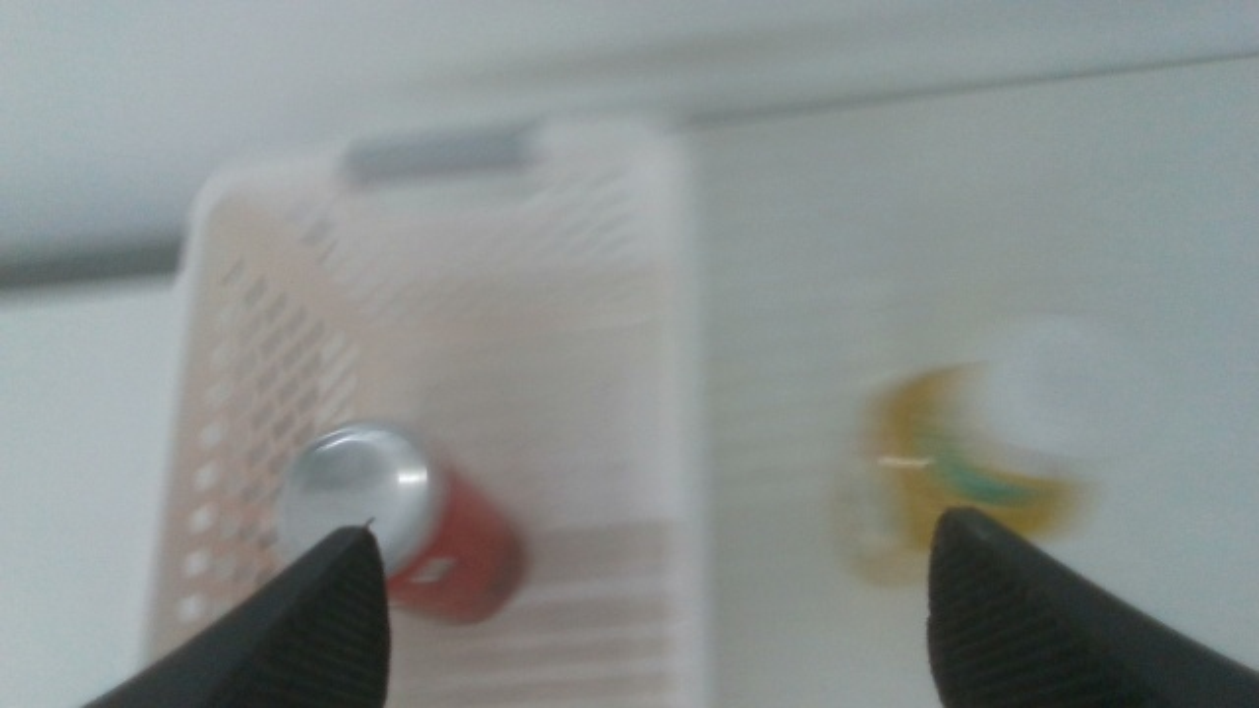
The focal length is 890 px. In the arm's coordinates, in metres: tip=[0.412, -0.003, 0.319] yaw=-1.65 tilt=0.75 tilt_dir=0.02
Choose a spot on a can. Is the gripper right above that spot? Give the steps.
Can: at (404, 528)
Where the gripper would land: (725, 655)
Error right in the image ≈ -0.104 m
Error up in the image ≈ 0.042 m
Image right, in the arm's axes = (cos(yaw), sin(yaw)) = (cos(-1.65), sin(-1.65)) = (-0.079, -0.997)
Image up, in the arm's axes = (-sin(yaw), cos(yaw)) = (0.997, -0.079)
Move = error right × image right + error up × image up = -0.104 × (-0.079, -0.997) + 0.042 × (0.997, -0.079) = (0.050, 0.100) m
Goal = tip + move = (0.412, -0.003) + (0.050, 0.100) = (0.462, 0.097) m
Length of the move = √(0.050² + 0.100²) = 0.112 m
Lined up (within 0.02 m)? 0.112 ≥ 0.02, so no
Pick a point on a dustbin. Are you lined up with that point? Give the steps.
Dustbin: at (630, 295)
Where the gripper would land: (725, 655)
Error right in the image ≈ -0.035 m
Error up in the image ≈ 0.181 m
Image right, in the arm's axes = (cos(yaw), sin(yaw)) = (cos(-1.65), sin(-1.65)) = (-0.079, -0.997)
Image up, in the arm's axes = (-sin(yaw), cos(yaw)) = (0.997, -0.079)
Move = error right × image right + error up × image up = -0.035 × (-0.079, -0.997) + 0.181 × (0.997, -0.079) = (0.183, 0.021) m
Goal = tip + move = (0.412, -0.003) + (0.183, 0.021) = (0.595, 0.018) m
Length of the move = √(0.183² + 0.021²) = 0.184 m
Lined up (within 0.02 m)? 0.184 ≥ 0.02, so no
